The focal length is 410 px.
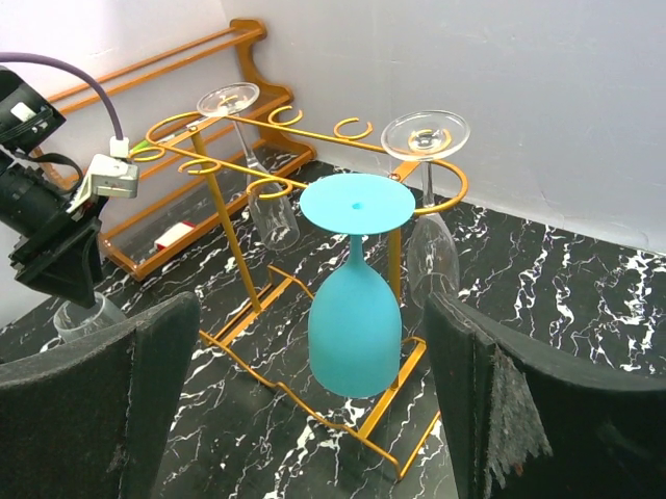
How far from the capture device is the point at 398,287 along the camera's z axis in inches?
14.74

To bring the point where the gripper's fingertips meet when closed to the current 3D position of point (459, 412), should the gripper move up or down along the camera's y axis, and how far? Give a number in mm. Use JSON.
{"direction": "down", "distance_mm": 28}

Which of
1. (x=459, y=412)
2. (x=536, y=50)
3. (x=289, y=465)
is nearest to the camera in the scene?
(x=459, y=412)

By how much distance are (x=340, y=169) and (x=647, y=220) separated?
577 millimetres

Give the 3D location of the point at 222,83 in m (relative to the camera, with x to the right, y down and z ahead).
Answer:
(-0.255, -0.388, 0.931)

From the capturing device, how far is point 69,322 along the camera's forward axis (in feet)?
1.571

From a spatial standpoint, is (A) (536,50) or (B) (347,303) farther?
(A) (536,50)

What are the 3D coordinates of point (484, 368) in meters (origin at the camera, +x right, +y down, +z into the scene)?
(0.036, 0.027, 0.096)

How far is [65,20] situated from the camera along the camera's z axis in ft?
2.202

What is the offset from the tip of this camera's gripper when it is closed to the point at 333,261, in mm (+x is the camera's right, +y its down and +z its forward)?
(8, -3, 569)

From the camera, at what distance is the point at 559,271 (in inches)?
24.89

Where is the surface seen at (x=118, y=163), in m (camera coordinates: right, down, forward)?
(-0.221, -0.092, 0.417)

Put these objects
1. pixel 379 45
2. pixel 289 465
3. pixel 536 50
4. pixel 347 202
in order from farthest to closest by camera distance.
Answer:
1. pixel 379 45
2. pixel 536 50
3. pixel 289 465
4. pixel 347 202

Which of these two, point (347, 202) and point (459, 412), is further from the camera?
point (347, 202)

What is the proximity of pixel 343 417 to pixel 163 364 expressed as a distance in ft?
1.451

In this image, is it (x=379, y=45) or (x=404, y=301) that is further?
(x=379, y=45)

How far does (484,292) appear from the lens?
2.050 feet

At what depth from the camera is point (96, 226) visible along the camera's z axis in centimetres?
42.5

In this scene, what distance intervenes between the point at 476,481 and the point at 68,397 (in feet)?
0.306

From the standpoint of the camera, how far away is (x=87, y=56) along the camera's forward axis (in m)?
0.713

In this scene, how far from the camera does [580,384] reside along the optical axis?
0.209 ft

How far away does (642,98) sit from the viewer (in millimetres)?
542

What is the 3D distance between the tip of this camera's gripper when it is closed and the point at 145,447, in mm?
69

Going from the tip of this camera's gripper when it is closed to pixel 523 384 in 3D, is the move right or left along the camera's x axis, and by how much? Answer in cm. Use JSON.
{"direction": "right", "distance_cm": 4.4}

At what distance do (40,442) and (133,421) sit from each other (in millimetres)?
34

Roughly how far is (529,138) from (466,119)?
109mm

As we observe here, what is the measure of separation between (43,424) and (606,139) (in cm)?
72.3
